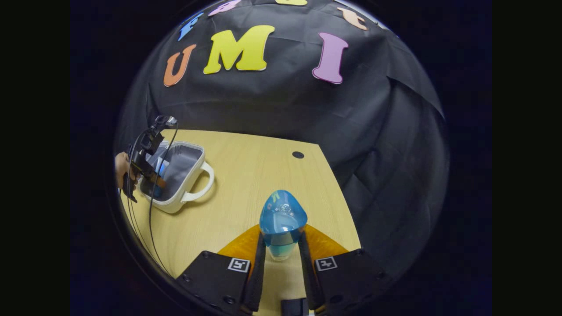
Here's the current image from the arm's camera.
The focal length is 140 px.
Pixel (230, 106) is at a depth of 61.3 centimetres.
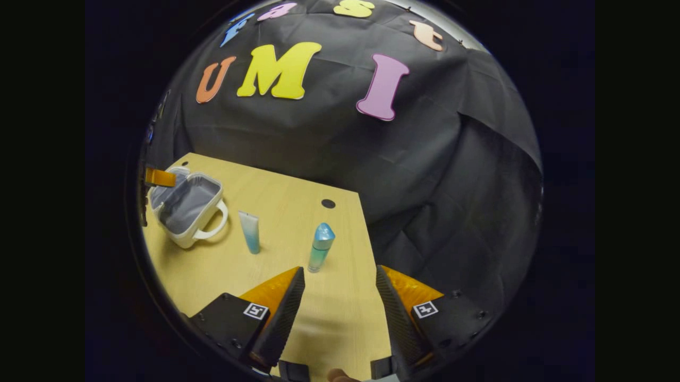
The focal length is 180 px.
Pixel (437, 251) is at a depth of 69.3 centimetres.
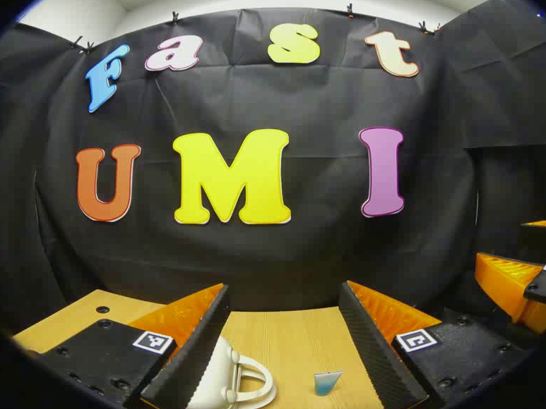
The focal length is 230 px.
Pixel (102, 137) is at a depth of 62.0 centimetres.
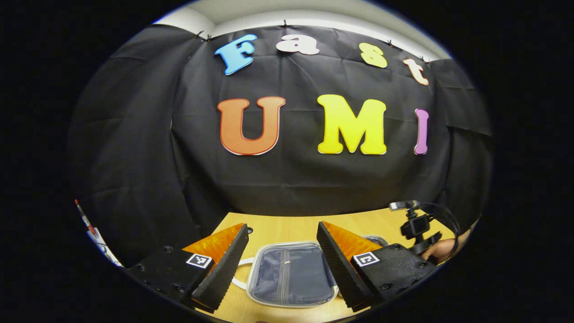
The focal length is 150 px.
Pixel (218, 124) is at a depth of 58.5 centimetres.
